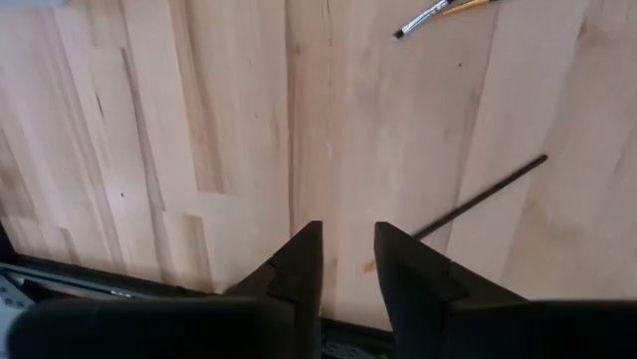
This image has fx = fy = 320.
Along the approach axis only, how far from the fingertips to the dark brush at column 482, row 195?
A) 0.131 metres
B) 0.605 metres
C) 0.282 metres
Answer:
A) 0.131 metres
What lateral offset separates the dark brush at column 482, row 195 from the gripper's fingertips?
A) left: 0.113 metres
B) right: 0.113 metres
Answer:
B) right: 0.113 metres
